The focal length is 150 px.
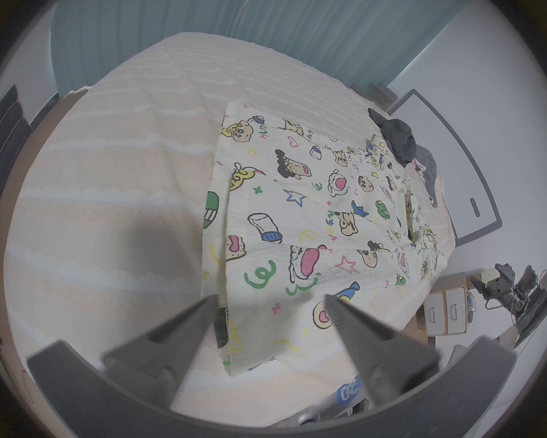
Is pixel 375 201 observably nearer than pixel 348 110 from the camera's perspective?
Yes

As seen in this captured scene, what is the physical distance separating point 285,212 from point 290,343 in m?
0.115

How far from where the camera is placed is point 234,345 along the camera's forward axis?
78 millimetres

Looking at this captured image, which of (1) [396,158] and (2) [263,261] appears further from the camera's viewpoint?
(1) [396,158]

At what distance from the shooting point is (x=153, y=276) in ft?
0.325

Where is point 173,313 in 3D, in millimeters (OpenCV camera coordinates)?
(-78, 74, 94)

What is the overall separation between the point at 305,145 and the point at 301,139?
13 mm

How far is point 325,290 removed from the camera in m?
0.125

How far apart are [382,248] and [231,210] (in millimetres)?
216

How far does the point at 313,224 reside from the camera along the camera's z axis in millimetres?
158

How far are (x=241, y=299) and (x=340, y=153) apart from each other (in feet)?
1.033

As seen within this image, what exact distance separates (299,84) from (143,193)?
22.94 inches

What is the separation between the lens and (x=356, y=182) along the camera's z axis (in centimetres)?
26.6

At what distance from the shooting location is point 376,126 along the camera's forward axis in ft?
2.076

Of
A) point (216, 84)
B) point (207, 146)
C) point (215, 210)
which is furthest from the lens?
point (216, 84)

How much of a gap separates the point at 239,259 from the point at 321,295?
0.079 metres

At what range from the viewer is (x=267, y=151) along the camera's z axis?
19.5cm

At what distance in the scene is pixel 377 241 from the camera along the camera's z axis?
196 mm

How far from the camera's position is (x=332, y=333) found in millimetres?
136

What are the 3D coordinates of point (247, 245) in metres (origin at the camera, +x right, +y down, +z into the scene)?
(-0.019, 0.020, 0.111)

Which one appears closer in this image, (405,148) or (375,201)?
(375,201)

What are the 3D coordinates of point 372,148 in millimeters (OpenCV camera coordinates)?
(295, -211, 384)

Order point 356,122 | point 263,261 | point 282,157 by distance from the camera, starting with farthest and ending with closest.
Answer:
point 356,122 > point 282,157 > point 263,261
